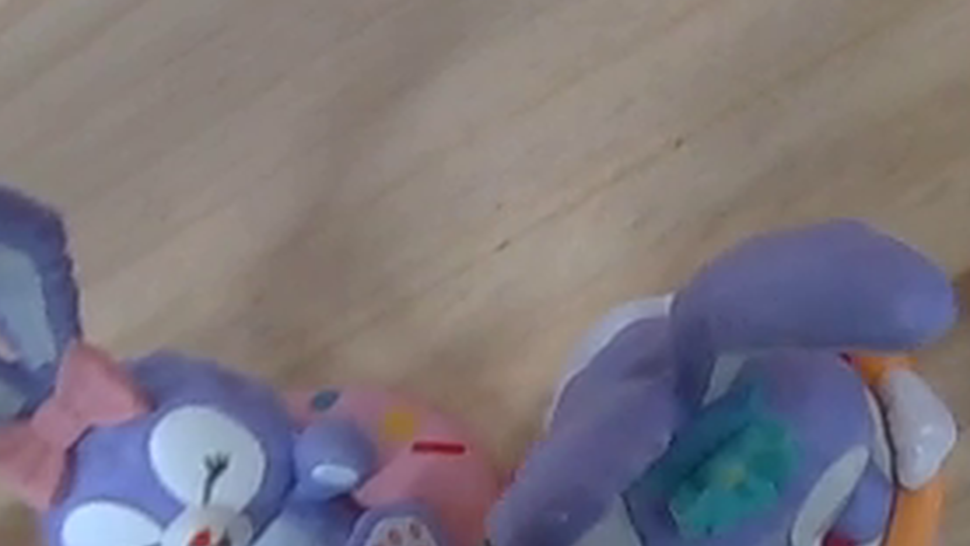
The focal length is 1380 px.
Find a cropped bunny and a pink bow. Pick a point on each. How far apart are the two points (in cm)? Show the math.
Cropped bunny: at (716, 474), depth ≈ 12.6 cm
Pink bow: at (92, 397), depth ≈ 17.4 cm
Offset in the image plane ≈ 7.7 cm
Depth offset = 17.4 - 12.6 = 4.8 cm
Distance = √(offset in the image plane² + depth offset²) = √(7.7² + 4.8²) = 9.1 cm
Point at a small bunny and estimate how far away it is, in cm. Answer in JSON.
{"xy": [194, 502], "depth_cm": 18.1}
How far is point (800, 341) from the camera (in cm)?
10.4
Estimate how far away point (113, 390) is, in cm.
17.4
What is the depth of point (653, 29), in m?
0.224
